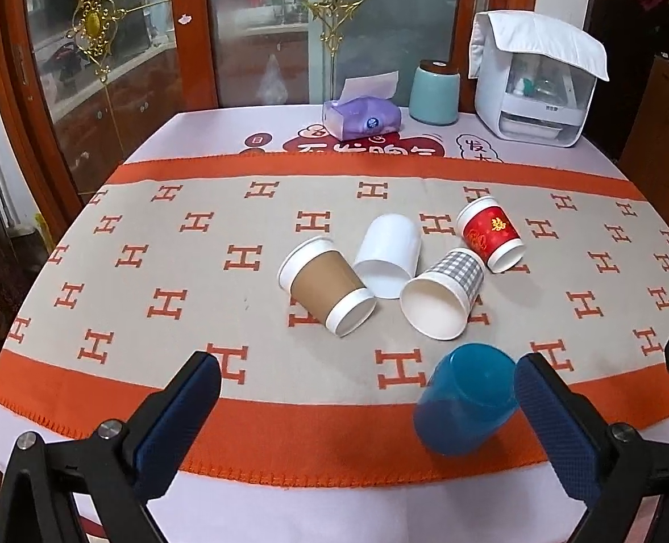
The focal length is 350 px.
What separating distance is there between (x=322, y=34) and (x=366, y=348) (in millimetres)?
725

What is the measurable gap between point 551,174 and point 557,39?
29.3 cm

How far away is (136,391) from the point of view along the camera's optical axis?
0.993ft

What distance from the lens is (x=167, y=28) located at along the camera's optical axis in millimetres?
680

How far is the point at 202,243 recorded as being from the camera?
1.468 feet

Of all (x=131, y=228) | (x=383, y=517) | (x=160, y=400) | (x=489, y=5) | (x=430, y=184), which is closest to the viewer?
(x=160, y=400)

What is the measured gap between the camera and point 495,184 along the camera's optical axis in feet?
1.78

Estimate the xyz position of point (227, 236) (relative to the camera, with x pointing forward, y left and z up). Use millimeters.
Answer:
(456, 146, 46)

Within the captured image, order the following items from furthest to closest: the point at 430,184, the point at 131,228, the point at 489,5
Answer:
the point at 489,5 → the point at 430,184 → the point at 131,228

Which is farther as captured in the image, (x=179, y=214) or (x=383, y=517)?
(x=179, y=214)

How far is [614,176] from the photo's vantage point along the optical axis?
1.949ft

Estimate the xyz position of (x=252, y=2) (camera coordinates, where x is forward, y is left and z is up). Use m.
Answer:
(0.622, 0.208, 0.620)

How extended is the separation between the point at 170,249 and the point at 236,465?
0.30 meters

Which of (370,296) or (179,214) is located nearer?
(370,296)

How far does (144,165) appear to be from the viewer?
0.60 m

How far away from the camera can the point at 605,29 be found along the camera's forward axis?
159.9 cm

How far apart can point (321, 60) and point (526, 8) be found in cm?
52.5

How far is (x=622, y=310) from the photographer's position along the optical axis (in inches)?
13.80

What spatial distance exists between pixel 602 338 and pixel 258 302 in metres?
0.41

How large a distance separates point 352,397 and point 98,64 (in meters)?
1.08

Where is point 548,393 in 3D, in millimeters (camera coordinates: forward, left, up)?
(82, -60, -36)

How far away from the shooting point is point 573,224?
472mm

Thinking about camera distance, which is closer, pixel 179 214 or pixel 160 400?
pixel 160 400
